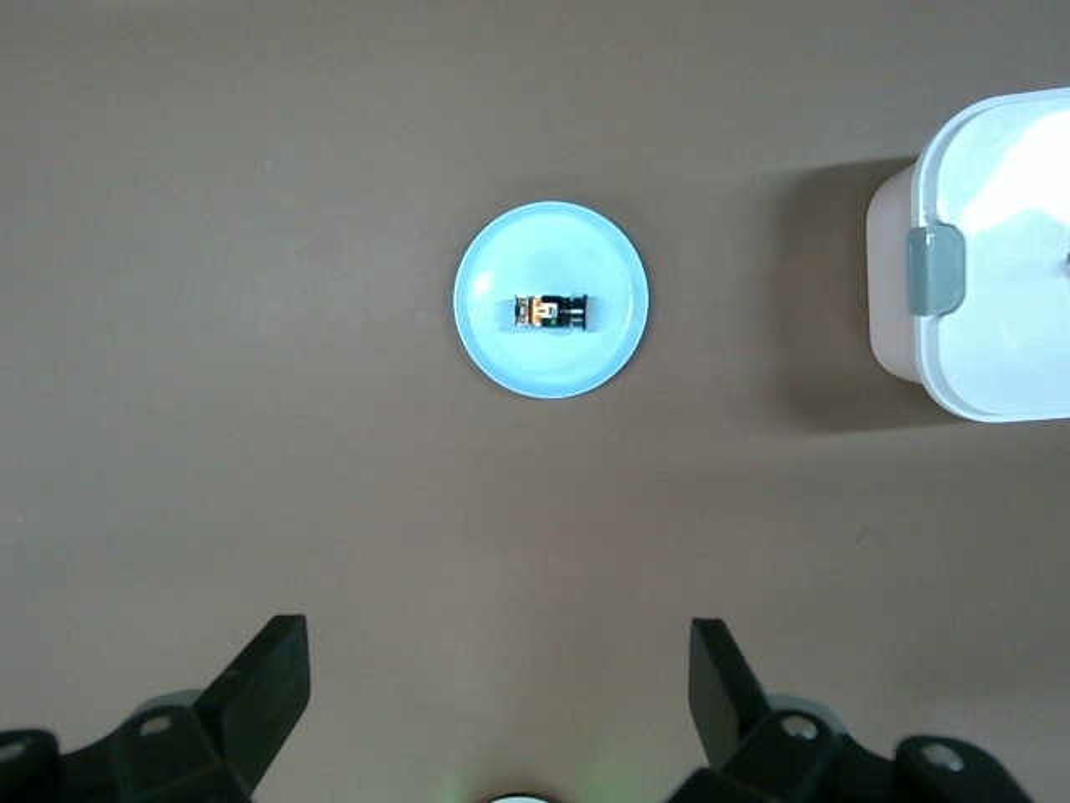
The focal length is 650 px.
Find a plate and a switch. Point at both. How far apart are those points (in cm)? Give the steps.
Plate: at (502, 352), depth ≈ 63.9 cm
Switch: at (552, 311), depth ≈ 60.1 cm
Difference across the image ≈ 5.9 cm
Depth difference = 63.9 - 60.1 = 3.8 cm
Straight-line distance = √(difference across the image² + depth difference²) = √(5.9² + 3.8²) = 7.0 cm
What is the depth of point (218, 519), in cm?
67.5
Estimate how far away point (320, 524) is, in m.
0.673
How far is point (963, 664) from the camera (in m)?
0.673
